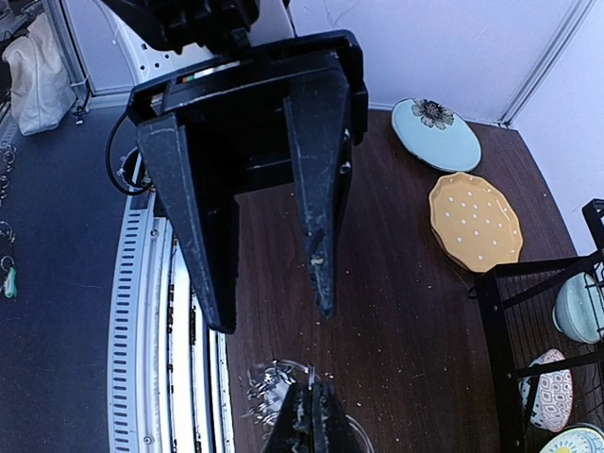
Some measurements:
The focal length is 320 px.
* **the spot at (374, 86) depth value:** 63.7 centimetres
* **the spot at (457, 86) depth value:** 64.0 centimetres
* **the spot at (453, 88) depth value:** 64.4 centimetres
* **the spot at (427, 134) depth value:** 58.5 centimetres
